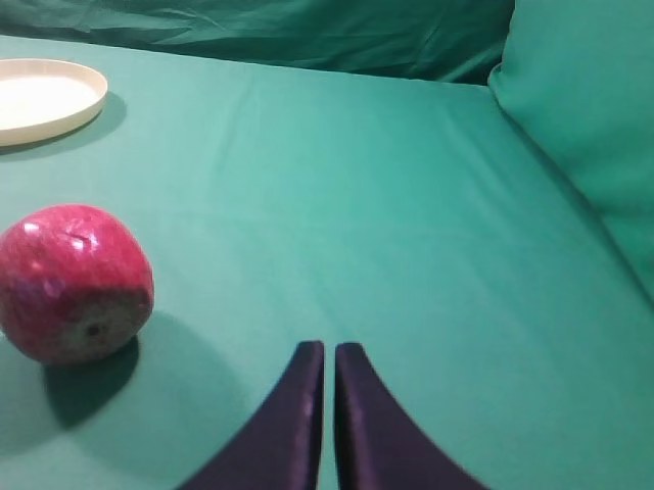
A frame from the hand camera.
Operator: Let me know the depth of the apple @ column 75, row 284. Tell me briefly.
Robot: Looks like 233 millimetres.
Operator: From the camera's viewpoint, is the point at column 422, row 413 closer in than the point at column 182, row 261?
Robot: Yes
Operator: Camera-to-point at column 635, row 314 range? Tell me briefly.
Robot: Approximately 339 millimetres.
Operator: Let me check the distance from the apple @ column 75, row 284 to the point at column 231, row 381. Tell me briefly.
Robot: Just about 94 millimetres.
Operator: The point at column 74, row 450 further away than the point at column 31, row 117?
Robot: No
Operator: Find the depth of the point at column 231, row 381. Tell me briefly.
Robot: 273 millimetres, roughly.
Operator: How far is the point at column 125, row 278 from me, looking through this camera? Answer in a sentence.
Robot: It's about 247 millimetres away.
Operator: Kindly provide the distance between the point at column 31, row 117 and the point at column 182, row 261. Answer in a sentence.
Robot: It's about 267 millimetres.
